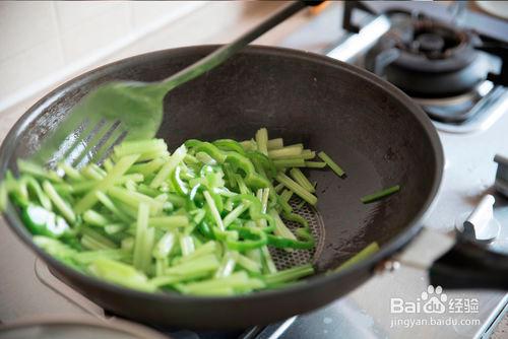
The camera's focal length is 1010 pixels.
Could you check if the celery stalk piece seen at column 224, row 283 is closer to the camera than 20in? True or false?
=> False.
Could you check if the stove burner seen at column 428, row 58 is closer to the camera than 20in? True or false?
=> False.
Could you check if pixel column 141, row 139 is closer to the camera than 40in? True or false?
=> True.
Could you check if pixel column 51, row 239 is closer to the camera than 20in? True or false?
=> False.
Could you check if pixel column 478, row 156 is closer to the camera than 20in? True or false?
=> False.
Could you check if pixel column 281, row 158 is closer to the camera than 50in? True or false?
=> True.
